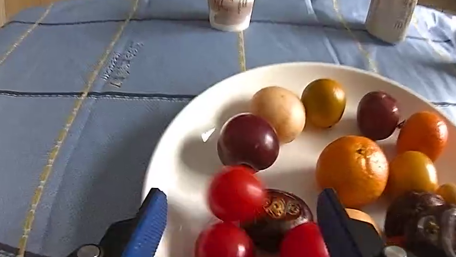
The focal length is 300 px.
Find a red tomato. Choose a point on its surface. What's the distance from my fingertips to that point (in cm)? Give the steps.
Where the fingertips would meet: at (240, 198), depth ~ 13.1 cm
Red tomato: at (237, 194), depth ~ 15.0 cm
Forward = object depth - fingertip depth = 15.0 - 13.1 = 1.9 cm
Right of the fingertips ~ -0.2 cm
Down from the fingertips ~ 0.3 cm
Straight-line distance = sqrt(forward**2 + right**2 + down**2) = sqrt(1.9**2 + (-0.2)**2 + 0.3**2) = 1.9 cm
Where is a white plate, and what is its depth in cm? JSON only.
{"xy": [177, 154], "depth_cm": 18.6}
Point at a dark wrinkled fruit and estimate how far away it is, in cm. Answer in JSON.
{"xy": [429, 228], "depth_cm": 12.1}
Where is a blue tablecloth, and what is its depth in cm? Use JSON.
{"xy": [51, 115], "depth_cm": 24.0}
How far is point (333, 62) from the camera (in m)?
0.33
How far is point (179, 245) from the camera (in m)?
0.15
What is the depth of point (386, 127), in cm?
21.5
